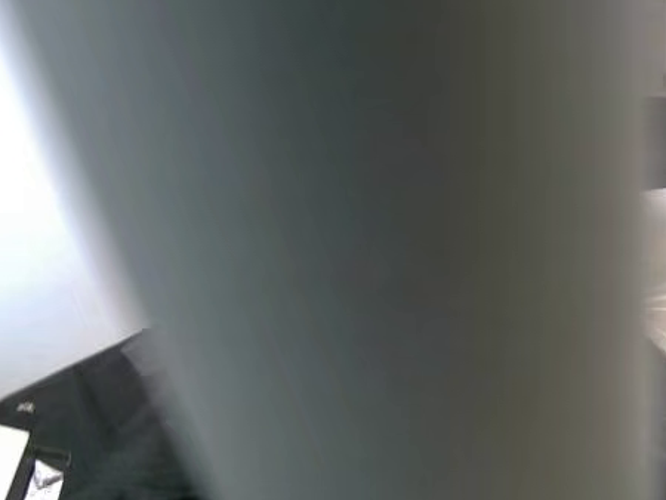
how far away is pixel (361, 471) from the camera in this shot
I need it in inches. 2.4 inches
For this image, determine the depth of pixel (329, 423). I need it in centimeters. 6.1 centimeters
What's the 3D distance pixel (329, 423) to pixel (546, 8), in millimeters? 43 millimeters
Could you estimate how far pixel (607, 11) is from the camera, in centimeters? 4.7 centimeters
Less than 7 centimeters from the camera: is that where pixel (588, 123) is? yes
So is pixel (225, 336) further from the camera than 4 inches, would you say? no
